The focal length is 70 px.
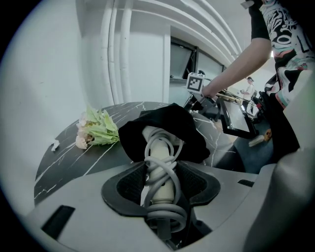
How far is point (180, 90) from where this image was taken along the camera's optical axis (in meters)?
1.58

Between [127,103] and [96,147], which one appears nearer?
[96,147]

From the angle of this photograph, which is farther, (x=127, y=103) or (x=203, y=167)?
(x=127, y=103)

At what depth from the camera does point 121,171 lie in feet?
0.20

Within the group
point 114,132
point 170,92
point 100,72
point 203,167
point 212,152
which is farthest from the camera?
point 170,92

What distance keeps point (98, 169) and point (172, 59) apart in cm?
194.5

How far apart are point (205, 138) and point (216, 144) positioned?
0.04 metres

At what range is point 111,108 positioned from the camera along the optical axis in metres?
0.48

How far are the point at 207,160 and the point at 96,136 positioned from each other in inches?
12.56

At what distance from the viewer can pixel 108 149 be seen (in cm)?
18.7

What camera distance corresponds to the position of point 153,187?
6.7cm

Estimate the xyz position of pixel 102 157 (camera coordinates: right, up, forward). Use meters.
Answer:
(-0.152, -0.086, 0.164)

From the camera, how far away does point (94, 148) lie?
18.5 centimetres

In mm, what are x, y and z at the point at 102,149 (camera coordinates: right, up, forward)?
(-167, -70, 186)

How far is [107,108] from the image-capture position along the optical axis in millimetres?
465

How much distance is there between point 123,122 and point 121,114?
0.305 ft

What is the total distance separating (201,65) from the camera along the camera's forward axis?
1.40 m
